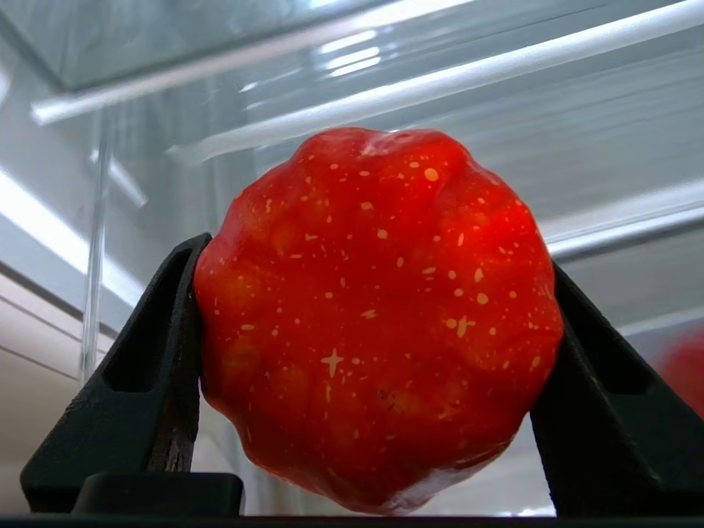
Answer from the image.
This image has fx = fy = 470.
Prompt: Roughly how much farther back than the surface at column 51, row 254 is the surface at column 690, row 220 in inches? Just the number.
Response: 4.4

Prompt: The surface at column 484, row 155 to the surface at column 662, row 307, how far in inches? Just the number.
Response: 6.3

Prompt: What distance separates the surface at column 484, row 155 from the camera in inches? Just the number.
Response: 13.8

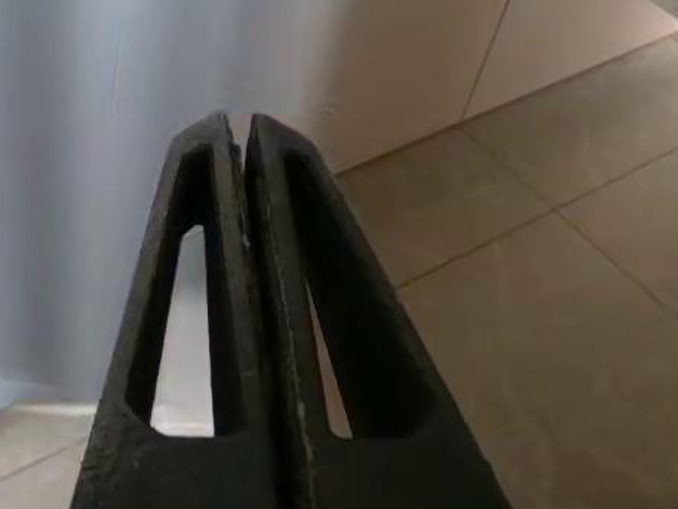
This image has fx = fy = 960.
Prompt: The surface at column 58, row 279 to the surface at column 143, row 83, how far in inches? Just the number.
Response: 10.6

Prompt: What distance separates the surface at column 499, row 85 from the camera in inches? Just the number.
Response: 64.0

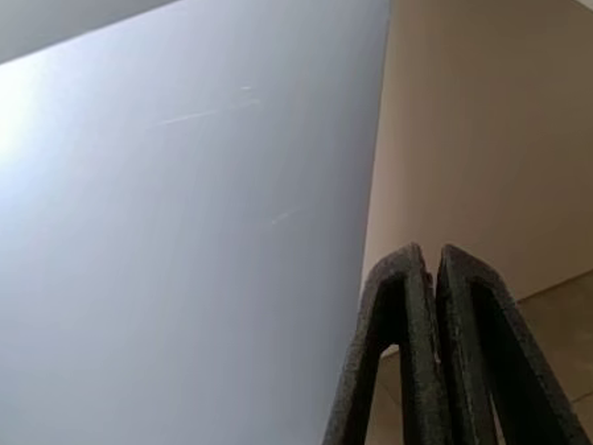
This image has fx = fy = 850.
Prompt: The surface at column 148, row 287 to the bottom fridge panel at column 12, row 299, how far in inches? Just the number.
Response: 5.2

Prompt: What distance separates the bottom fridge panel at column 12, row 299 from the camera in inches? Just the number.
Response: 31.4

